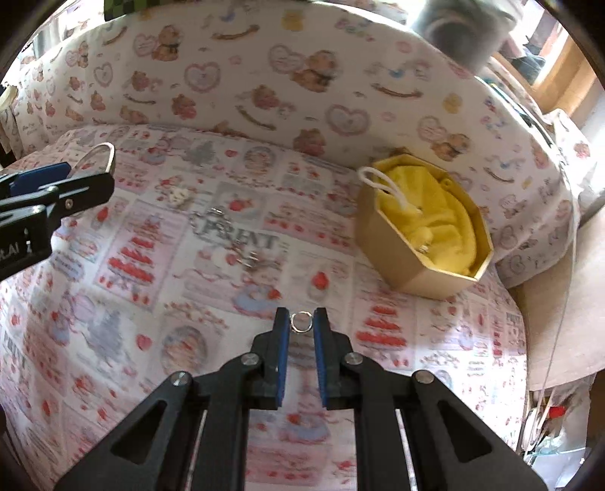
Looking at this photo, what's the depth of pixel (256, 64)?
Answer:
131 mm
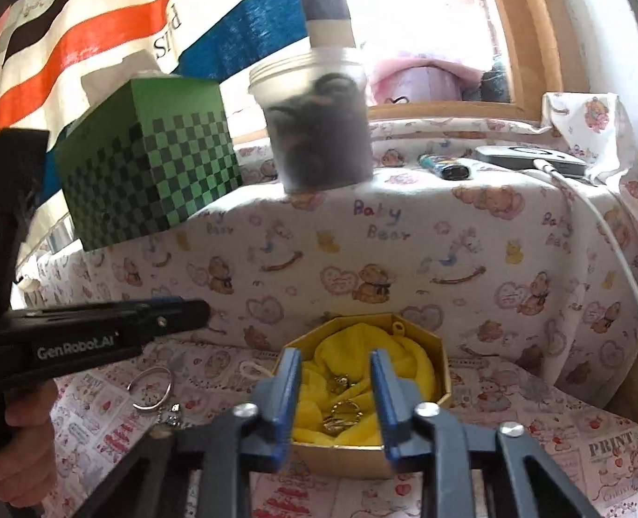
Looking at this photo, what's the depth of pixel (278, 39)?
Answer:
194 mm
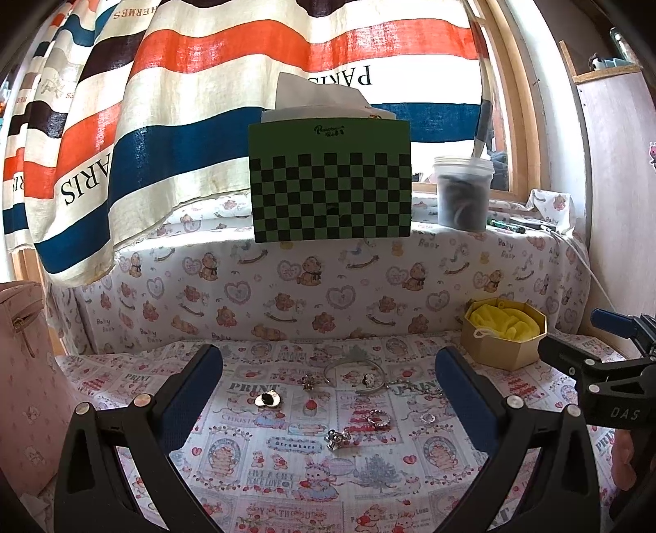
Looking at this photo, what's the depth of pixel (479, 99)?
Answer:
244 mm
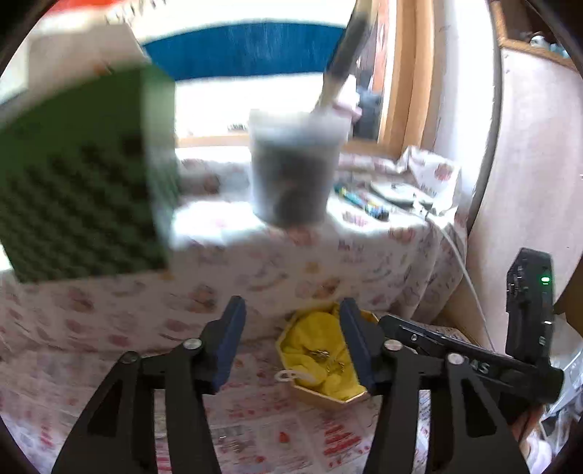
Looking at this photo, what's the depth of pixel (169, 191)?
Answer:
161 mm
